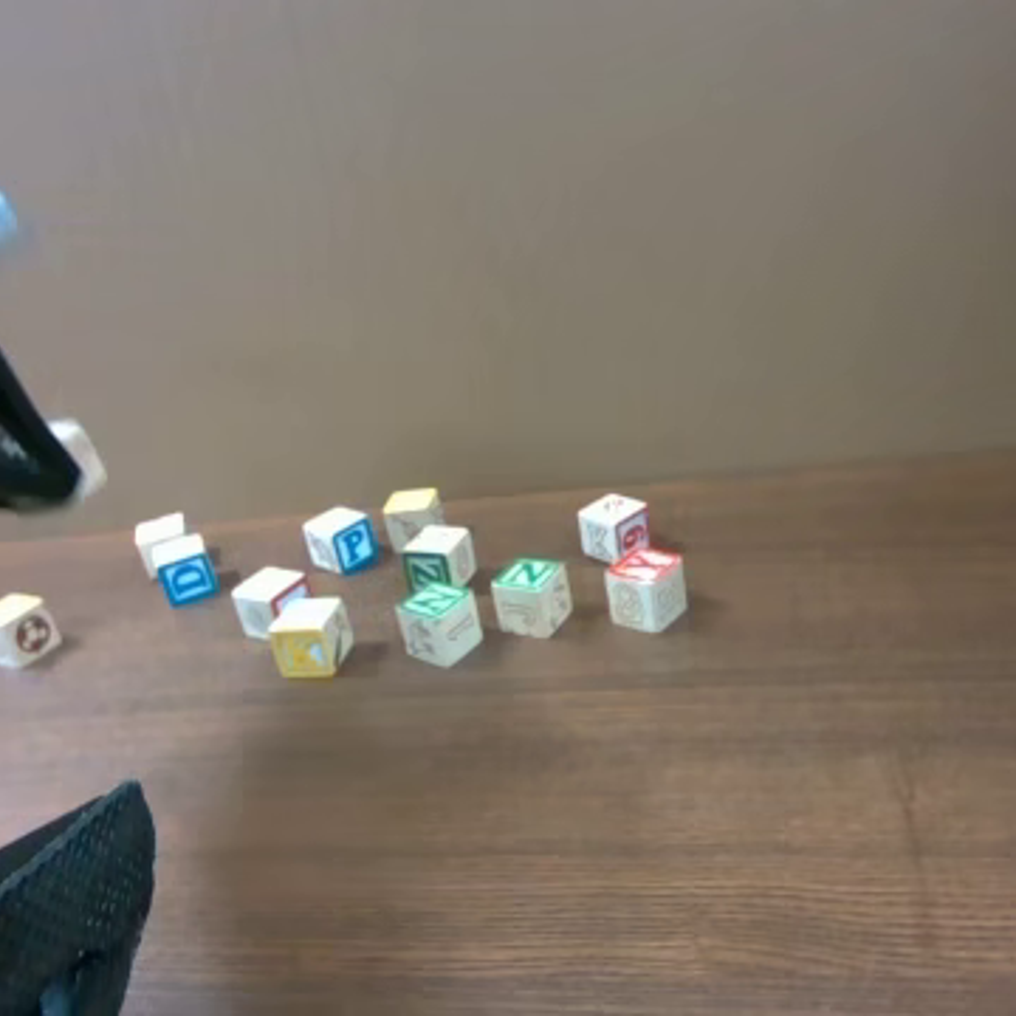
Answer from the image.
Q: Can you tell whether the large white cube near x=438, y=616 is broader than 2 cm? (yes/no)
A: Yes.
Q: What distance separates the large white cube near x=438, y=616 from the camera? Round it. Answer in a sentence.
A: It's about 46 cm away.
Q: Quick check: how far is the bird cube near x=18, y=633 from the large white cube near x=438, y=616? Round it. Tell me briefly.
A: Approximately 26 cm.
